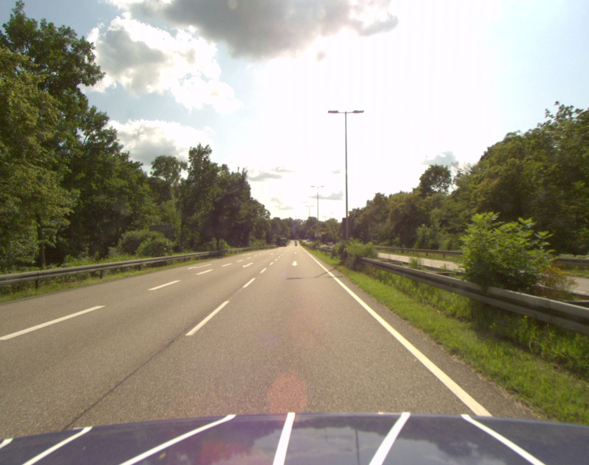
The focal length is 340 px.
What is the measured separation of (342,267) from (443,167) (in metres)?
63.0

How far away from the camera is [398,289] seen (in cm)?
960

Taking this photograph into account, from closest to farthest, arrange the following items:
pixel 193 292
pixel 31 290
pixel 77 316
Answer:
pixel 77 316, pixel 193 292, pixel 31 290

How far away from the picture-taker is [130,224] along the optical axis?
1695 inches

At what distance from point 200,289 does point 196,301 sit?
2.49m

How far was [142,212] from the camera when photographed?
45449mm

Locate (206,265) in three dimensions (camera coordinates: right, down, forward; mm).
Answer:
(-6965, 2620, 26386)

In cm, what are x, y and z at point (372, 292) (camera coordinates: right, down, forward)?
(224, 175, 980)

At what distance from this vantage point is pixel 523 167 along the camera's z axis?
2969 centimetres

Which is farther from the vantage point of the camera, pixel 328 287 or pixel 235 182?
pixel 235 182

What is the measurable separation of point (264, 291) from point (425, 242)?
116ft

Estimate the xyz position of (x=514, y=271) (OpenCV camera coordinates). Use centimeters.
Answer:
(370, 66, 573)

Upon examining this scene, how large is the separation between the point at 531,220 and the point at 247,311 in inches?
918

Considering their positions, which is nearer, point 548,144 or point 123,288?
point 123,288

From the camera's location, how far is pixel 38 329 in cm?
713

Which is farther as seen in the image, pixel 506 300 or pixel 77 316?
pixel 77 316

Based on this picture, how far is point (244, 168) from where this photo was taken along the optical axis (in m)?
44.4

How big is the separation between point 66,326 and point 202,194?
38446 millimetres

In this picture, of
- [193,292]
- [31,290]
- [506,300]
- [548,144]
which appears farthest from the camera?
[548,144]

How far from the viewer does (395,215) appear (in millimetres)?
53015

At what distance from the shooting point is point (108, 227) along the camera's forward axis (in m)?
41.1

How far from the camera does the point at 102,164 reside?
34333 mm

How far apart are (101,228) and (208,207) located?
1382 centimetres
